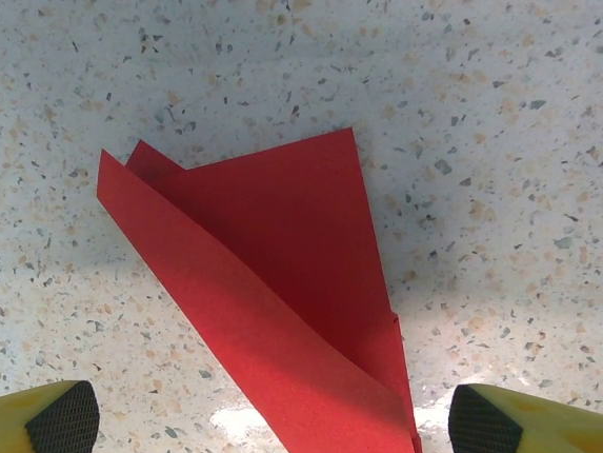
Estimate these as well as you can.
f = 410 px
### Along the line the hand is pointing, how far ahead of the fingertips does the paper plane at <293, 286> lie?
Approx. 1.6 in.

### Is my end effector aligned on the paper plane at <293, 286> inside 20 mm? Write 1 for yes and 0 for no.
1

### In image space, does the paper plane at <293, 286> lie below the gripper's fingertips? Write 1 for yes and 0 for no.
0.

